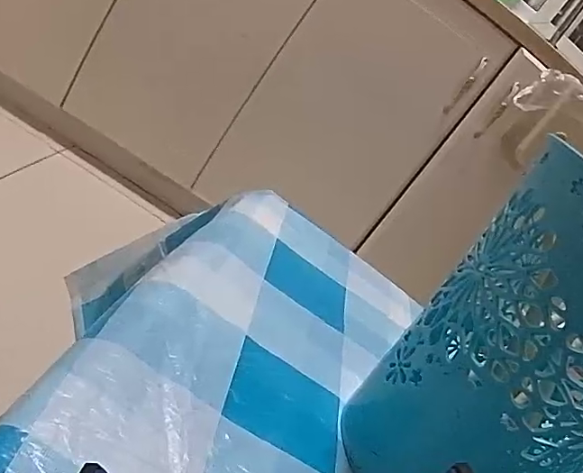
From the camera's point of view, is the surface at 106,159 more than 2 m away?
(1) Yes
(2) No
(2)
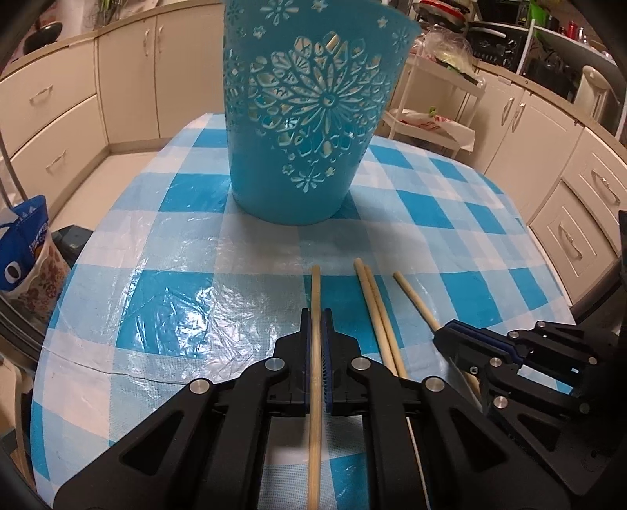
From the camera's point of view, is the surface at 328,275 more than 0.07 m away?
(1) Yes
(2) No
(1)
